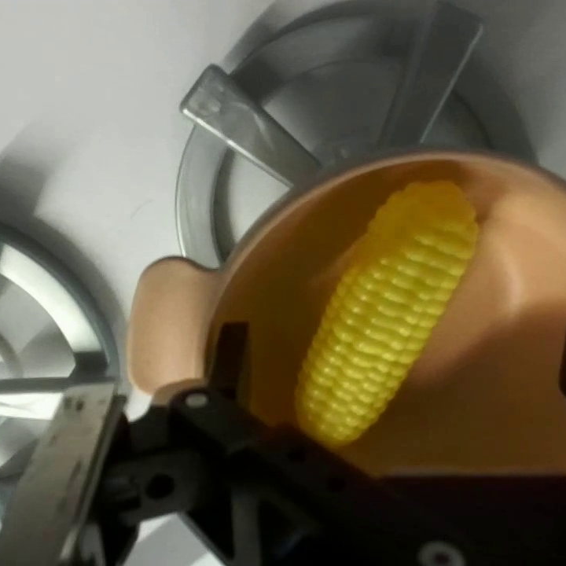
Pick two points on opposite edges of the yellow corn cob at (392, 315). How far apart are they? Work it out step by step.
Physical span ≈ 3.0 cm
Endpoints: (337, 285), (428, 335)
Apparent span = √((428 - 337)² + (335 - 285)²) = 104 px
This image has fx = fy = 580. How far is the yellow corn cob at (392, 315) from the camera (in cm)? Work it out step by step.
Depth = focal length × physical span / apparent span = 580 × 3.0 / 104 = 16.7 cm
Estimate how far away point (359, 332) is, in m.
0.163
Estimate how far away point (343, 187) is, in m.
0.157
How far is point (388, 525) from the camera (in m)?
0.075
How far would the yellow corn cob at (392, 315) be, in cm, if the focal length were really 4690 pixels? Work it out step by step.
Depth = focal length × physical span / apparent span = 4690 × 3.0 / 104 = 135.3 cm
